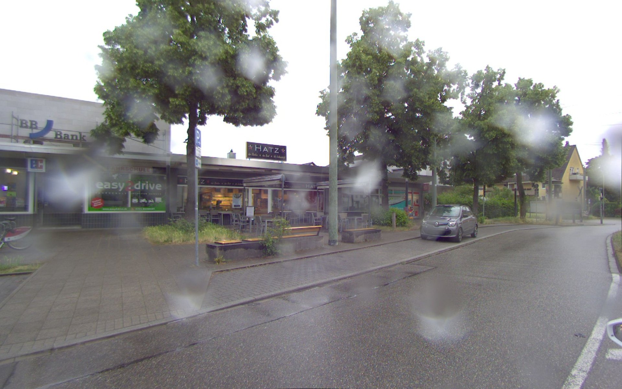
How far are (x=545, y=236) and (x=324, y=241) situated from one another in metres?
6.64

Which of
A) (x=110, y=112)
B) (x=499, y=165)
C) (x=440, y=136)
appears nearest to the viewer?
(x=110, y=112)

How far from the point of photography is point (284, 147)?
841 inches

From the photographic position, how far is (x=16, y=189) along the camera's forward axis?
1768 cm

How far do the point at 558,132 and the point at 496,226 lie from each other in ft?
44.2

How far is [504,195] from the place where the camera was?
3828cm

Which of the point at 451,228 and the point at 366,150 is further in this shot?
the point at 366,150

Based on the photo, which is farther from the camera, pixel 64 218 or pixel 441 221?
pixel 64 218

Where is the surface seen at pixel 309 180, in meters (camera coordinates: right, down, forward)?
(-0.31, -1.19, 23.73)

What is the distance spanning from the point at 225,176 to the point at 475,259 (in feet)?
51.4

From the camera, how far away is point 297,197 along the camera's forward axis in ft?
90.9

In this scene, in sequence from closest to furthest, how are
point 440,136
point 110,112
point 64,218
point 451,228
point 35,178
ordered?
1. point 110,112
2. point 451,228
3. point 35,178
4. point 64,218
5. point 440,136

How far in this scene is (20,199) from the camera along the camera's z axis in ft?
50.0

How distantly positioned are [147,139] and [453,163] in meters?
21.1

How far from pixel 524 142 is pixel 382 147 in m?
14.2

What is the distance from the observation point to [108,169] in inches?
670

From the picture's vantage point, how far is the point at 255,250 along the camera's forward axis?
888cm

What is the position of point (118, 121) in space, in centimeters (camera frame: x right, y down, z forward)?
(-683, -255, 1119)

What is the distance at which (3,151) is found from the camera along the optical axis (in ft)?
46.7

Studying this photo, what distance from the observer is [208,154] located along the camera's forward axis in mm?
18355

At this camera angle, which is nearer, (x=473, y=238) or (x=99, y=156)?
(x=473, y=238)

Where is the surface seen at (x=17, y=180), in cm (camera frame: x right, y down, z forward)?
(-1645, -85, 1771)

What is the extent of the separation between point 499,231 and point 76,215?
2292 cm
